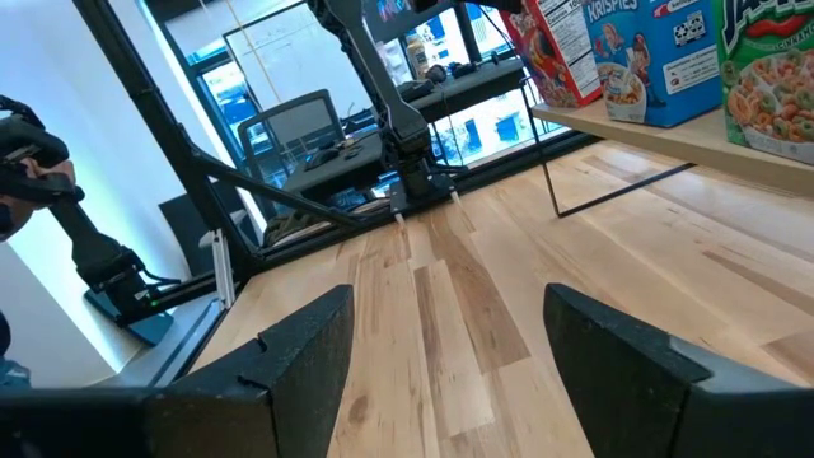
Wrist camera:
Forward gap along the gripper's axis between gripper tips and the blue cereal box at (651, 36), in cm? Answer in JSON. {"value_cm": 16.9}
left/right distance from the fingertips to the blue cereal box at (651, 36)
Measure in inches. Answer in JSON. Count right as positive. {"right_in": 5.0}
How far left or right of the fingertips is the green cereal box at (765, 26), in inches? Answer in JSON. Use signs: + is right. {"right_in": 5.1}
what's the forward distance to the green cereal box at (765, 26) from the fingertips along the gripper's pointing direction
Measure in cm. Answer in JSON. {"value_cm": 8.7}
